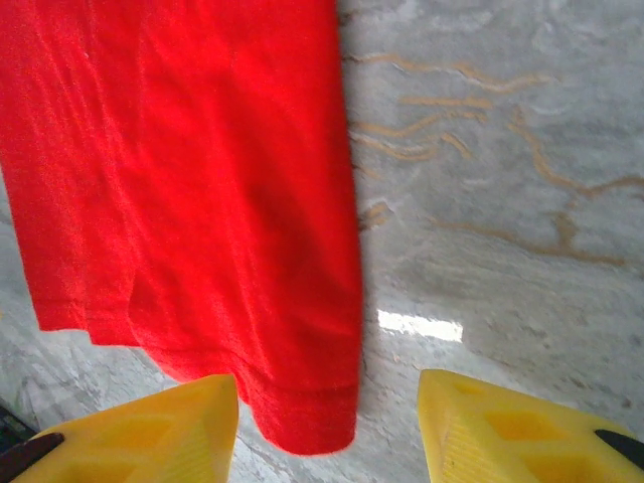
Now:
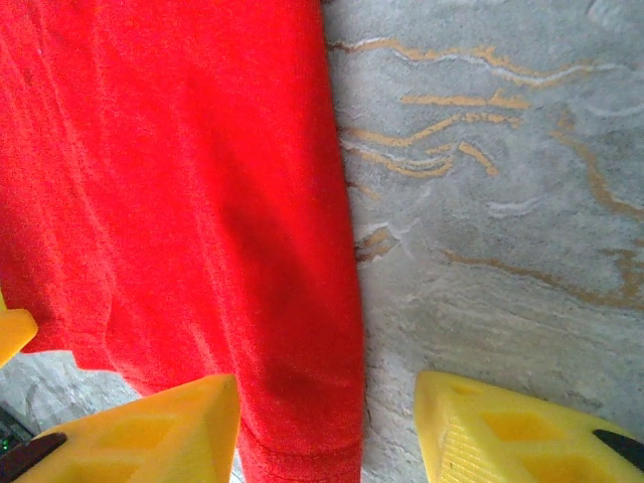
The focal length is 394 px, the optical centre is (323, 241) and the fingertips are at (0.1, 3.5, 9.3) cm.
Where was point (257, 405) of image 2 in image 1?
[271, 351]
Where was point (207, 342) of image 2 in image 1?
[225, 307]
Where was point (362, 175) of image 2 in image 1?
[366, 160]
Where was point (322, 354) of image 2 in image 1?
[328, 308]
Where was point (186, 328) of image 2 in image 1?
[206, 296]
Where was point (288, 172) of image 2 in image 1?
[305, 158]
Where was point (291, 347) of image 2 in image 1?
[302, 302]
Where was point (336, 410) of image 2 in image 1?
[338, 354]
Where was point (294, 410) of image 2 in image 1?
[303, 354]
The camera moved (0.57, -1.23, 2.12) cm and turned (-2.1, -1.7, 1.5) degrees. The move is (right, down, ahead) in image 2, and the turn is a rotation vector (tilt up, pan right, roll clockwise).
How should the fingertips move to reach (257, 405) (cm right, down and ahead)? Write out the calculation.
In image 1: (271, 351)
Lens distortion: small
With the camera's turn undone = (271, 351) rotated by (2.1, 1.7, -1.5) degrees = (286, 336)
Shift in y = 336 - 405 = -69 px
Pixels from centre = 336 - 241 = 95 px
Depth = (focal length × move down - pixels from centre × move ahead) / shift = (394 × (-1.23) - 95 × 2.12) / (-69) = (-484.62 - 201.4) / (-69) = -686.02 / (-69) = 9.9 cm
Right of the camera = (x - centre x) × depth / focal length = (257 - 323) × 9.9 / 394 = -1.7 cm
Down from the camera = (y - centre y) × depth / focal length = (405 - 241) × 9.9 / 394 = 4.1 cm
Offset = (right, down, depth) - fingertips = (-1.7, 4.1, 9.9) - (0.1, 3.5, 9.3) = (-1.8, 0.6, 0.6) cm
Is that point where the fingertips would close? yes
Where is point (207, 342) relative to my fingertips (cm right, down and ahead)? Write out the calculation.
In image 1: (225, 307)
Lens distortion: small
With the camera's turn undone = (225, 307) rotated by (2.1, 1.7, -1.5) degrees = (239, 294)
Shift in y = 294 - 342 = -48 px
Pixels from centre = 294 - 241 = 53 px
Depth = (focal length × move down - pixels from centre × move ahead) / shift = (394 × (-1.23) - 53 × 2.12) / (-48) = (-484.62 - 112.36) / (-48) = -596.98 / (-48) = 12.4 cm
Right of the camera = (x - centre x) × depth / focal length = (207 - 323) × 12.4 / 394 = -3.7 cm
Down from the camera = (y - centre y) × depth / focal length = (342 - 241) × 12.4 / 394 = 3.2 cm
Offset = (right, down, depth) - fingertips = (-3.7, 3.2, 12.4) - (0.1, 3.5, 9.3) = (-3.8, -0.3, 3.1) cm
Is that point where the fingertips would close? no
